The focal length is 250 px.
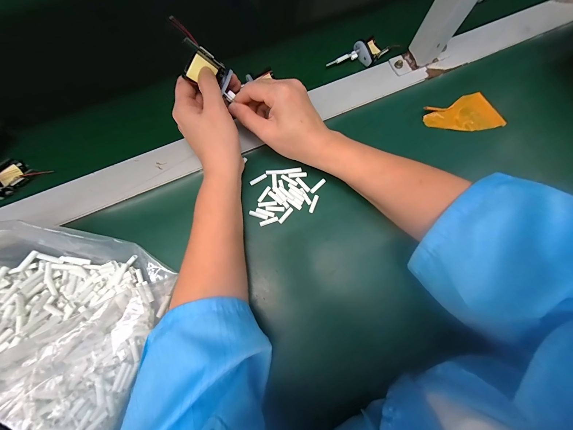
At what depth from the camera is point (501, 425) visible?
0.507 feet

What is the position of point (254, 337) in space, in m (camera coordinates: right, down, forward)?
(-0.028, 0.107, 0.215)

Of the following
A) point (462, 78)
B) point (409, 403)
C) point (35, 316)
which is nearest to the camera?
point (409, 403)

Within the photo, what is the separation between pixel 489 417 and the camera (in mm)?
161

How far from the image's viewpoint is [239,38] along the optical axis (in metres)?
0.788

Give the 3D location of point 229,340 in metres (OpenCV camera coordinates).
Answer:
(-0.046, 0.100, 0.197)

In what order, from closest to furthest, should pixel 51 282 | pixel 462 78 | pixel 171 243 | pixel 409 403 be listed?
pixel 409 403
pixel 51 282
pixel 171 243
pixel 462 78

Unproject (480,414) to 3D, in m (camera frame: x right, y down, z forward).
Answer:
(0.130, 0.134, 0.165)

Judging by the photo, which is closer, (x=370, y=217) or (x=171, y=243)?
(x=370, y=217)

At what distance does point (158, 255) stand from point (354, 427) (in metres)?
0.271

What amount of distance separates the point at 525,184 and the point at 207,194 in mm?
292

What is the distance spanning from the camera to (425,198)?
0.247 m

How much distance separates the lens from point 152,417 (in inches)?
6.97

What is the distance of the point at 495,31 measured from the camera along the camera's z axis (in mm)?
364

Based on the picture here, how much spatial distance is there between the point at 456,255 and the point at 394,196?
7.9 centimetres

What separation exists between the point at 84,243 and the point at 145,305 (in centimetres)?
8.8

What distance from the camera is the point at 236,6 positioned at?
73.4 centimetres

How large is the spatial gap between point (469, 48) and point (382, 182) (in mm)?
279

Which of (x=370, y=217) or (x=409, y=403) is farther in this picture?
(x=370, y=217)

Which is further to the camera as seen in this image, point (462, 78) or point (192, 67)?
point (462, 78)

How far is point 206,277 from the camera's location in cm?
22.0

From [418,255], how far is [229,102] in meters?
0.262

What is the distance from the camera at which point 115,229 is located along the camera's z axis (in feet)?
0.900
